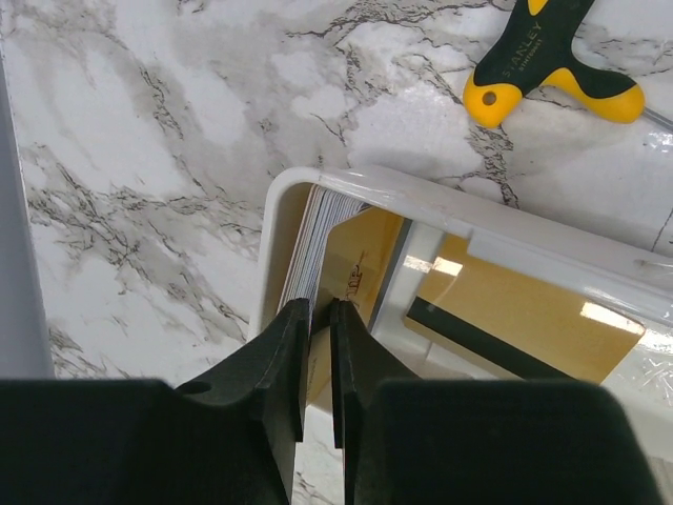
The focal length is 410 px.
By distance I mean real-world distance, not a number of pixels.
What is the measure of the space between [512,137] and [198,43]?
0.506ft

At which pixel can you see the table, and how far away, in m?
(159, 158), 0.235 m

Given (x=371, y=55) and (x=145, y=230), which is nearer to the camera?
(x=371, y=55)

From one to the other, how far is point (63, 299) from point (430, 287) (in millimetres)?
294

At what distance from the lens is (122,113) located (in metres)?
0.234

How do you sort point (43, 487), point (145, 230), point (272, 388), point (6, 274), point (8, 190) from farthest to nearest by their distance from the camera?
point (6, 274) → point (8, 190) → point (145, 230) → point (272, 388) → point (43, 487)

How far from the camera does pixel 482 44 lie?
0.507ft

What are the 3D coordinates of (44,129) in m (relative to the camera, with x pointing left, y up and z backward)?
(0.192, 0.083, -0.264)

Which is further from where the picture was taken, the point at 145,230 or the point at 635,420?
the point at 145,230

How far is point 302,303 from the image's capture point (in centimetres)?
13.6

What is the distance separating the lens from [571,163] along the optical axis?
15.6 cm

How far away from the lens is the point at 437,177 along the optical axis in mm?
178

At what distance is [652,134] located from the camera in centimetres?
14.3

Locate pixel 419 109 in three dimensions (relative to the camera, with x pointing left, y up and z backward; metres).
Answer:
(-0.033, 0.062, -0.171)

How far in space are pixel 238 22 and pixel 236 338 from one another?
0.176 metres

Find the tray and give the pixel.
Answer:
(473, 210)

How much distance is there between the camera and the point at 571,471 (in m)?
0.029

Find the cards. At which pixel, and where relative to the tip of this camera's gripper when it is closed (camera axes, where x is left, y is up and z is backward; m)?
(317, 225), offset (0.001, 0.029, 0.012)

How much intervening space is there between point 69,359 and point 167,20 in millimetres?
292

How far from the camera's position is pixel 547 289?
16.4 centimetres
